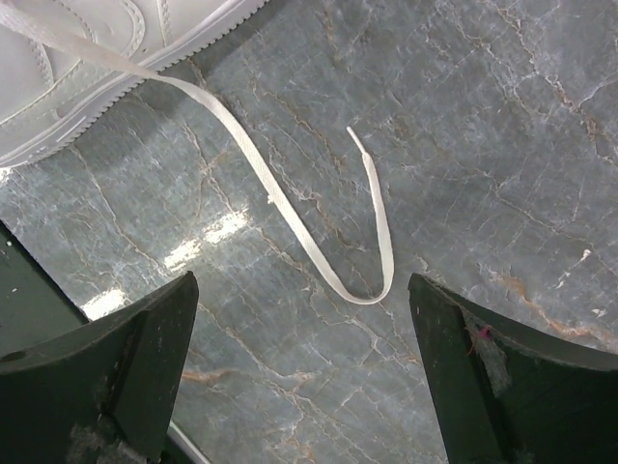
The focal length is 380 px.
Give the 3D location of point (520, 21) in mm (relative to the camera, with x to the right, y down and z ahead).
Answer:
(119, -118, 208)

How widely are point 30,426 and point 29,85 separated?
14.3 centimetres

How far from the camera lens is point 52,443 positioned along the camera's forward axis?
67 millimetres

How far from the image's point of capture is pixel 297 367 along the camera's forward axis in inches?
11.04

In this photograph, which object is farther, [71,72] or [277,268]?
[277,268]

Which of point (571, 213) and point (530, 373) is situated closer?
point (530, 373)

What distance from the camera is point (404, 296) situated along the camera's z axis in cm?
26.1

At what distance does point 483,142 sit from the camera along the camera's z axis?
228 mm

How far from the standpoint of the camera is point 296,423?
0.297m

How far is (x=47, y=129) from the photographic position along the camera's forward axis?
7.25 inches

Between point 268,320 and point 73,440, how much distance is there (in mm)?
198

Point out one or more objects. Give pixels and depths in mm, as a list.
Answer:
- sneaker (69, 77): 160 mm

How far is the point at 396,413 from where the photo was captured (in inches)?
11.51

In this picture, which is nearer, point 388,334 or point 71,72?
point 71,72

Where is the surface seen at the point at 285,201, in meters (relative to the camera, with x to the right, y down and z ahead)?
(-0.014, -0.020, 0.240)

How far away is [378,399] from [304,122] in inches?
8.32

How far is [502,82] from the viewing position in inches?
8.57

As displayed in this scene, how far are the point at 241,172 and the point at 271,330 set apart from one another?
0.373ft
